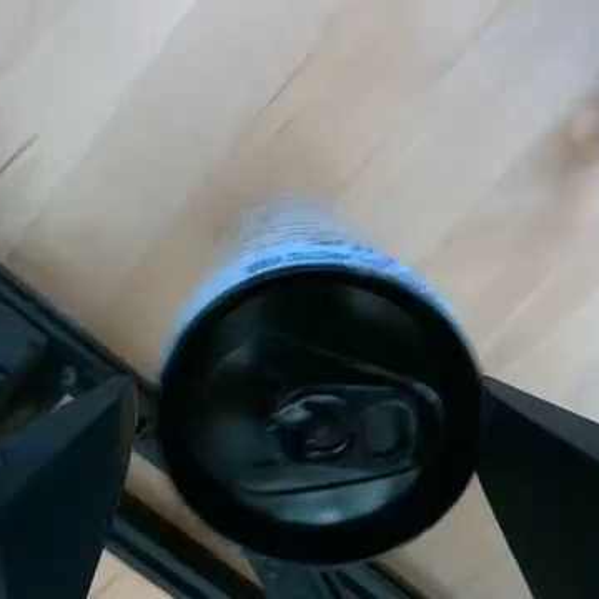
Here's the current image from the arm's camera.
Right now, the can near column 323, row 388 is 1.3cm from the gripper tips.
